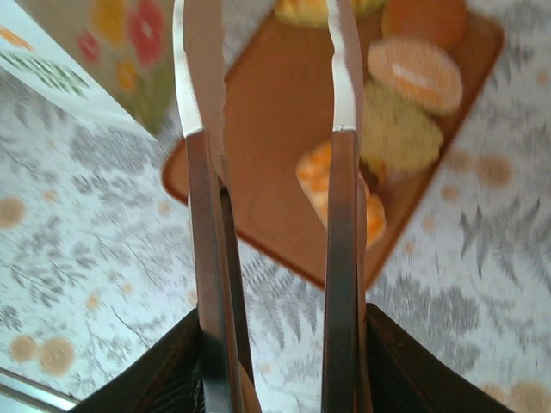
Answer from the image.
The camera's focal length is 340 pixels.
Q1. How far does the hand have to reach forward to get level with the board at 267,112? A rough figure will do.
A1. That'd be 13 in.

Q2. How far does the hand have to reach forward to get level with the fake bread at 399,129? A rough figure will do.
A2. That'd be 11 in.

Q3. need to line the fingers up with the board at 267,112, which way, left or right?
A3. Left for the board at 267,112.

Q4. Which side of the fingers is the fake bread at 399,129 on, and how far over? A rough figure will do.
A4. For the fake bread at 399,129: 5 in right.

